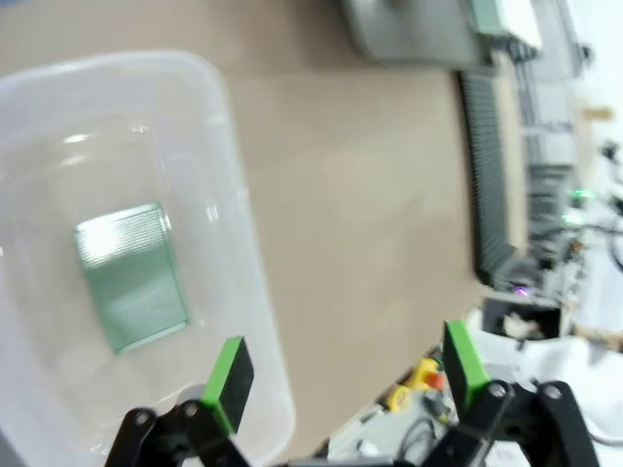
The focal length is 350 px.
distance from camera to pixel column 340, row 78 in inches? Around 16.6 in.
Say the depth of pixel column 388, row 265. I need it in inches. 20.2 in, roughly.
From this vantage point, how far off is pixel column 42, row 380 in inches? 9.0 in.
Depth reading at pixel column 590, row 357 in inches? About 88.6 in from the camera.
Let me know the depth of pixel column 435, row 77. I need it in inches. Around 22.2 in.
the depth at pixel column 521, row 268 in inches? Pixel column 521, row 268 sits about 99.1 in away.
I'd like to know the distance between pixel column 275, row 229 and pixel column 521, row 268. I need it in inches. Best guess: 108.9 in.
